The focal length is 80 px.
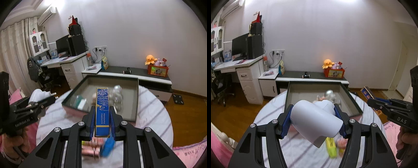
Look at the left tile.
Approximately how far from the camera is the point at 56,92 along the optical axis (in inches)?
68.13

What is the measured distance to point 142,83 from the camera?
1001 millimetres

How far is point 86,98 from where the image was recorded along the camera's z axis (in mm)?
363

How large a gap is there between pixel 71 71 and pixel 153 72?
125.8 centimetres

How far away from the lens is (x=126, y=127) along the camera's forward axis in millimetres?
68

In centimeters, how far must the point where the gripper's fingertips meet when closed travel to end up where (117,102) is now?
16.5

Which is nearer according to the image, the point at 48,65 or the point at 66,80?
the point at 48,65

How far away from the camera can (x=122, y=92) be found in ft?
1.19

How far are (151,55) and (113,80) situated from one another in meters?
0.96

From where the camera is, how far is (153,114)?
237mm

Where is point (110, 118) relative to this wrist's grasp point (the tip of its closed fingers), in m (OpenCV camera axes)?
(0.010, 0.001, -0.034)

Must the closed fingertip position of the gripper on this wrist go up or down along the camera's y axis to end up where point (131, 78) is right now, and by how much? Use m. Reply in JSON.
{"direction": "up", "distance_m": 0.086}

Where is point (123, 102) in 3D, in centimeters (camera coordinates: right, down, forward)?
(8.7, 5.5, 31.3)

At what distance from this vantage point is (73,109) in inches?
10.23

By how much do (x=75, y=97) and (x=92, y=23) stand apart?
1409 mm

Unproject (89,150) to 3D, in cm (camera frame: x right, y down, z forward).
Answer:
(-3.1, 15.2, 15.3)

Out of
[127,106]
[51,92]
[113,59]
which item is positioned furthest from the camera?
[51,92]

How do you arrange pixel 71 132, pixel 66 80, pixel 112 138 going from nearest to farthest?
pixel 71 132, pixel 112 138, pixel 66 80

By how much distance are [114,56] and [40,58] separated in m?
2.10

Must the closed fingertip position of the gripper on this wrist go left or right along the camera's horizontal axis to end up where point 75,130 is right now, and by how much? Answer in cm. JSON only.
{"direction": "left", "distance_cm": 2.5}

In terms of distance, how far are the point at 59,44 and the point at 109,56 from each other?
115.2 cm

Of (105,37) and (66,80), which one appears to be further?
(66,80)

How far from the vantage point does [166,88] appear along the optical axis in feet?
2.85

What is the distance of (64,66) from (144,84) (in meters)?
1.26

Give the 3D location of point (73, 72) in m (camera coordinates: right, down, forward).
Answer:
(-0.461, -0.260, 1.208)

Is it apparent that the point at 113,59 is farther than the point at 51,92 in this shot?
No

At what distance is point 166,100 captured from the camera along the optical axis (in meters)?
0.93
